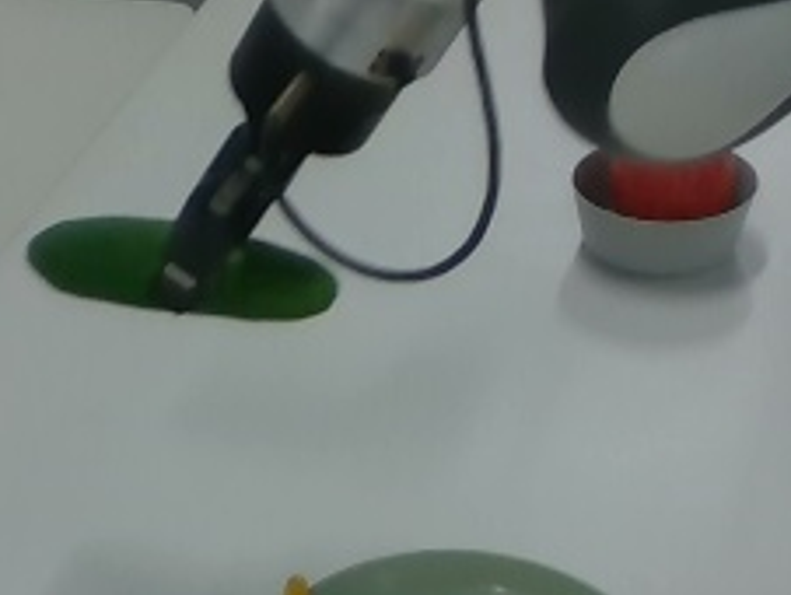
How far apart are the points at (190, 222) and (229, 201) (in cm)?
2.2
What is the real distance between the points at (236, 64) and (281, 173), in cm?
5.7
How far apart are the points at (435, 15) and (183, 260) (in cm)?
17.4
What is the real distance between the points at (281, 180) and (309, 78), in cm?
6.5
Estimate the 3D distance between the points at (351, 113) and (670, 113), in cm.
16.9
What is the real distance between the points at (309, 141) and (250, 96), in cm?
3.4
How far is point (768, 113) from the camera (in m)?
0.836
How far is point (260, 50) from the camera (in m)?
0.948
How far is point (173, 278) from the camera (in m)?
1.035
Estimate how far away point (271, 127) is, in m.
0.958
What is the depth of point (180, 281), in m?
1.034
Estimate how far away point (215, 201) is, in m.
0.961
